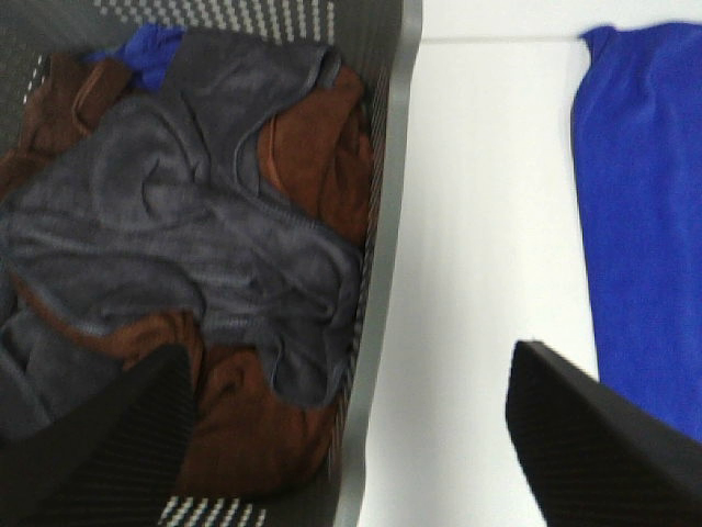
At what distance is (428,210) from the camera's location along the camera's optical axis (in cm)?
43.1

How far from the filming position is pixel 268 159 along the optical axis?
1.226 feet

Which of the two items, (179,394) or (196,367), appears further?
(196,367)

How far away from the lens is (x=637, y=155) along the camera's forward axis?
440 mm

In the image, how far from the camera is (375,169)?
13.66 inches

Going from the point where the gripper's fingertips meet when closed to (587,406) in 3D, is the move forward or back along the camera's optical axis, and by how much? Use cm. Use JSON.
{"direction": "back", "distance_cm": 3.1}

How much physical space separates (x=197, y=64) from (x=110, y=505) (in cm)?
35.7

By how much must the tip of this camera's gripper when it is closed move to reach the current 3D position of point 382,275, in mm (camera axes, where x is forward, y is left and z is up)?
(143, -16, 14)

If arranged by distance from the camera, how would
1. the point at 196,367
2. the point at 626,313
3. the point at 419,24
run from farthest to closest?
1. the point at 626,313
2. the point at 196,367
3. the point at 419,24

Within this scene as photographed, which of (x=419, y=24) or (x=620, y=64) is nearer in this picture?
(x=419, y=24)

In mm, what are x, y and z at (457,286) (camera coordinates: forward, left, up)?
(421, -85, -36)

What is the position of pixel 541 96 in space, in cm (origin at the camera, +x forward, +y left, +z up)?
(44.9, -15.8, 11.8)

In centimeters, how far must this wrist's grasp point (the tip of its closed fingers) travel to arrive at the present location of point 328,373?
23.6

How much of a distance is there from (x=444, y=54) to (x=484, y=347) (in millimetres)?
241

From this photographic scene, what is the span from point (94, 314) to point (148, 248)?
53 mm

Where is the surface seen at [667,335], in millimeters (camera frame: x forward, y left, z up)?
(417, -243, -73)

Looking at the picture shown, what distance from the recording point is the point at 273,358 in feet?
1.160

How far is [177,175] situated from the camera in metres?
0.367

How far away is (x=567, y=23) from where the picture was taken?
460 mm

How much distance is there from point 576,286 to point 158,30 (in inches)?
14.53

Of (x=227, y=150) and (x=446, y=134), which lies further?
(x=446, y=134)

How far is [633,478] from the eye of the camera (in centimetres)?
7.5

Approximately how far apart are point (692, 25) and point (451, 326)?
32.8 cm

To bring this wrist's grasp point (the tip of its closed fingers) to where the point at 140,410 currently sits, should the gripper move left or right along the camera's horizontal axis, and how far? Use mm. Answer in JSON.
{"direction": "left", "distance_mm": 35}

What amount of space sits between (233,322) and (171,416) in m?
0.270

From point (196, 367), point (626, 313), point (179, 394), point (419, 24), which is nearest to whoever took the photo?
point (179, 394)

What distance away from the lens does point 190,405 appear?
11.8 centimetres
